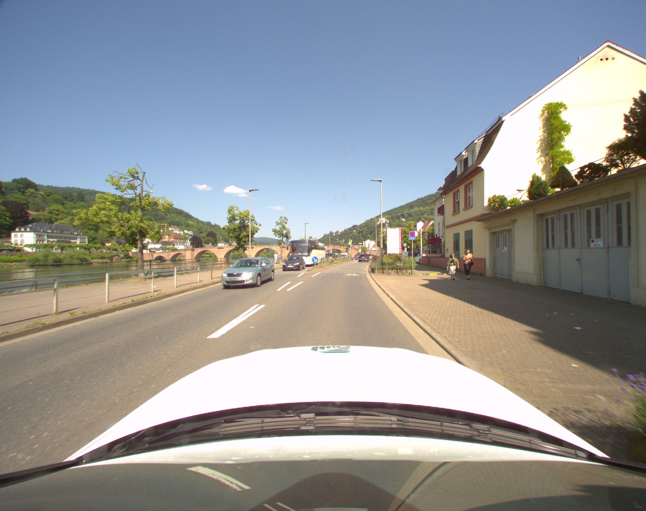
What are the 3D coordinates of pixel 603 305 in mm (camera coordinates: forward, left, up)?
(6692, -7632, -1388)

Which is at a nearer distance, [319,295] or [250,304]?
[250,304]

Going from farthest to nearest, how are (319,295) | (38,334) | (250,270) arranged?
(250,270), (319,295), (38,334)

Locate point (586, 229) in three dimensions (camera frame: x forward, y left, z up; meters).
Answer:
(8.47, -9.06, 0.83)

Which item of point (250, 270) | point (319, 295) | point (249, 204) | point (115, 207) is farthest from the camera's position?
point (249, 204)

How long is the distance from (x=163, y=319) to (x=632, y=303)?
12.6 meters

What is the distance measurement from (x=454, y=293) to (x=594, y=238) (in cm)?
483

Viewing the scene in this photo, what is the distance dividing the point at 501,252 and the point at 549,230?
4.10 m

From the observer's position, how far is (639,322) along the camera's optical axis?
16.7 ft

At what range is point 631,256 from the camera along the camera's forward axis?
22.2 feet

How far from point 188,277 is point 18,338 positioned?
1088 centimetres

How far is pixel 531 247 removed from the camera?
36.2 ft

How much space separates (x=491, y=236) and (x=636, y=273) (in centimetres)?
856

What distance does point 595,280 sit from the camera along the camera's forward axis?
816 cm

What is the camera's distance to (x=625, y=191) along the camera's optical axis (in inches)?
271

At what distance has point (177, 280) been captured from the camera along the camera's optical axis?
538 inches

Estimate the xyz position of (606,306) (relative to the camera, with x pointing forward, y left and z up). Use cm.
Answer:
(659, -762, -140)

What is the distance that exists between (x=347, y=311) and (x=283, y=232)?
31841mm

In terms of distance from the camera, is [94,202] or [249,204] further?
[249,204]

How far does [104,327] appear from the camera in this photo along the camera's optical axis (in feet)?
17.9

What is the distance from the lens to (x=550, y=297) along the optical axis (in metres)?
7.87

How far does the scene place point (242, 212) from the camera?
23884 millimetres

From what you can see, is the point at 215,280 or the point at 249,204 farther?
the point at 249,204
